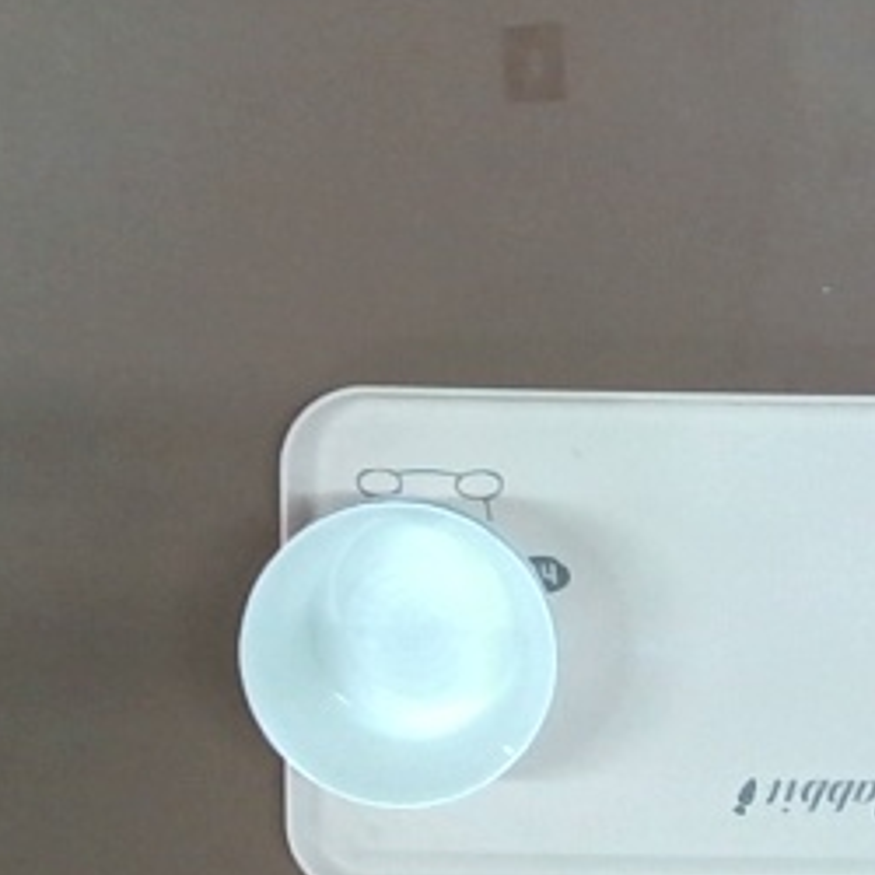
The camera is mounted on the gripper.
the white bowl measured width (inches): 4.7
